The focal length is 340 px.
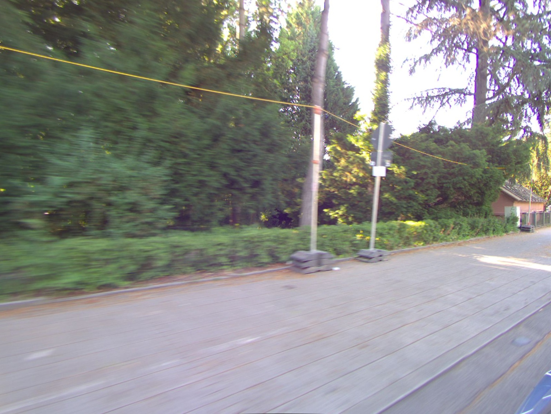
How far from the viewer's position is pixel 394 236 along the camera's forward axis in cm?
900

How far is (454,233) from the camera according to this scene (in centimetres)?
1134

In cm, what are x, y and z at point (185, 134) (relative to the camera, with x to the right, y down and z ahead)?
(-171, -133, 649)

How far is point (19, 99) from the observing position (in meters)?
5.51

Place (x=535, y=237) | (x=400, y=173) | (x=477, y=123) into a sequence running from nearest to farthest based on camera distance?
(x=400, y=173) < (x=535, y=237) < (x=477, y=123)

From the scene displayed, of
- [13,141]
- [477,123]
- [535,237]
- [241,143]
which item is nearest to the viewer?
[13,141]

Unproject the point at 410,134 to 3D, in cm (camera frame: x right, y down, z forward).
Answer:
(483, -249, 1208)

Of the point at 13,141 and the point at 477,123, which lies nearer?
the point at 13,141

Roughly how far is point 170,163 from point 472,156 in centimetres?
986

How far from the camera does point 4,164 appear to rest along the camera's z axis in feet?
17.3

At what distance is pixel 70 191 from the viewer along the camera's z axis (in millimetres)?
5234

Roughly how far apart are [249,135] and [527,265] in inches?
264

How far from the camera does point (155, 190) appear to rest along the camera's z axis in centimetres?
679

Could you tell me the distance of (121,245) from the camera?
16.0ft

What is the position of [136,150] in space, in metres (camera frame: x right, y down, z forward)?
(-2.38, -0.93, 5.91)

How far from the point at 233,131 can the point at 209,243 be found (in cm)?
352

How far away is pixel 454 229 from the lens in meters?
11.6

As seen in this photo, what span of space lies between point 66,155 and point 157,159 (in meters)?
1.51

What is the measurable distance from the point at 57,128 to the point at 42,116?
348 mm

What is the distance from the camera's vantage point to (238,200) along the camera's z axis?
812 centimetres

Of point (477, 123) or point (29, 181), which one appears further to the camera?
point (477, 123)

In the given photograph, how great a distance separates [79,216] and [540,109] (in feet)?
72.9

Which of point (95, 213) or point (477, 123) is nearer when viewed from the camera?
point (95, 213)
